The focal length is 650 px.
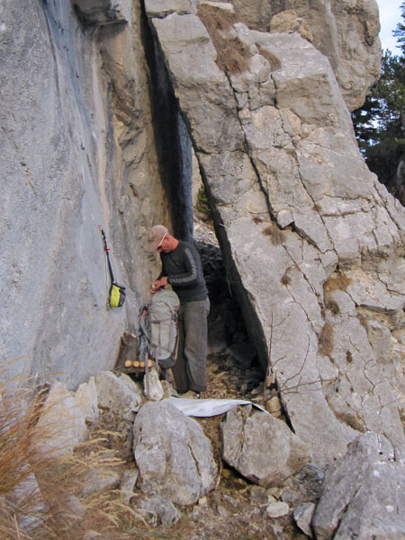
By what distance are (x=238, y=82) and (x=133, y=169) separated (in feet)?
8.45

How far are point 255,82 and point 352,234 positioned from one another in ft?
11.3

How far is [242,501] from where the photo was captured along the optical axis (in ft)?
22.0

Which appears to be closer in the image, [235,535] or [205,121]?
[235,535]

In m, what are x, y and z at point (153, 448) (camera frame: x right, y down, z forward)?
(-0.49, 1.77, 6.70)

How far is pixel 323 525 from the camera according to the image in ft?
19.0

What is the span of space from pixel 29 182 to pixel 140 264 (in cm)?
512

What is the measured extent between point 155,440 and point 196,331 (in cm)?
363

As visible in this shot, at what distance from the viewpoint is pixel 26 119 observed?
6.70 m

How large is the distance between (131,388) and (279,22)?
29.6ft

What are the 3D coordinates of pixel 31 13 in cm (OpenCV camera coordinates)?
(-184, -276, 678)

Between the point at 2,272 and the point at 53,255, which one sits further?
the point at 53,255

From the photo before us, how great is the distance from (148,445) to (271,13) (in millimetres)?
10754

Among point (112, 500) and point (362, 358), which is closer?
point (112, 500)

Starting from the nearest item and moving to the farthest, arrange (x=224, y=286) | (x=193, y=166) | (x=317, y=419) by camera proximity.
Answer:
1. (x=317, y=419)
2. (x=224, y=286)
3. (x=193, y=166)

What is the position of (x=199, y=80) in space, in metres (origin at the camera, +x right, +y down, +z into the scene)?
(-0.06, -3.47, 11.55)

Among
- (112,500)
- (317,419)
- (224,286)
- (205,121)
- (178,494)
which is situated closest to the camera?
(112,500)

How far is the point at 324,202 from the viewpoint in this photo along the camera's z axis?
11.5 meters

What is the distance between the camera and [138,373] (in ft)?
31.1

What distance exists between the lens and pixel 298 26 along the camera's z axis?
13.7 meters

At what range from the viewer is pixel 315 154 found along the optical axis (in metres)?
11.8

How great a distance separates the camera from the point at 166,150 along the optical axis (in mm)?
13927

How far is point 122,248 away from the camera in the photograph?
35.1ft
